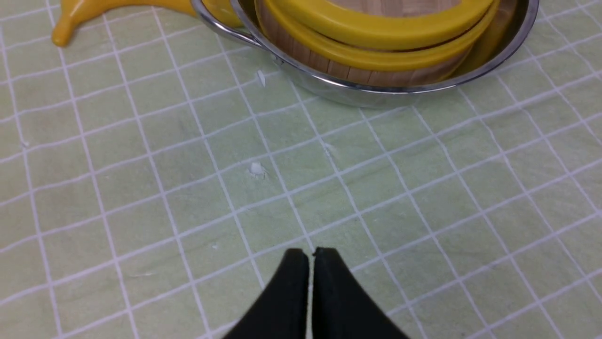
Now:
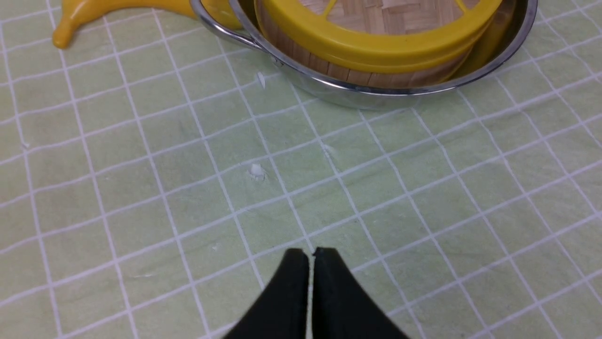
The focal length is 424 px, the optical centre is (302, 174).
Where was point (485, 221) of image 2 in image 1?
[486, 220]
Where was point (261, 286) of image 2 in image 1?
[262, 285]
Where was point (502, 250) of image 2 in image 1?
[502, 248]
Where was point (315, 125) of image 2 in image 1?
[315, 123]
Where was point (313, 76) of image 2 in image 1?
[313, 74]
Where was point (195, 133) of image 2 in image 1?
[195, 131]
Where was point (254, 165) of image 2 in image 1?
[254, 164]
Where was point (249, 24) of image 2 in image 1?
[249, 21]
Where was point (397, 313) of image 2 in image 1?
[397, 312]
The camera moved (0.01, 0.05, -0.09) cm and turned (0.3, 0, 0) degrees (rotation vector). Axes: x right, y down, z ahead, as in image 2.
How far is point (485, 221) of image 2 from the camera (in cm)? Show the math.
Match in image 1: (486, 220)
Lens distortion: small
Corrected for the turn = (486, 220) rotated by (-0.3, 0, 0) degrees = (486, 222)
Disparity in x = 486 − 485 = 1 px, too small to triangulate
Depth by eye ≈ 34.6 cm
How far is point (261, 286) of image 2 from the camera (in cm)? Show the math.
Match in image 1: (262, 285)
Lens distortion: small
Corrected for the turn = (262, 285) rotated by (-0.3, 0, 0) degrees = (262, 287)
Disparity in x = 262 − 261 = 1 px, too small to triangulate
Depth by eye ≈ 31.5 cm
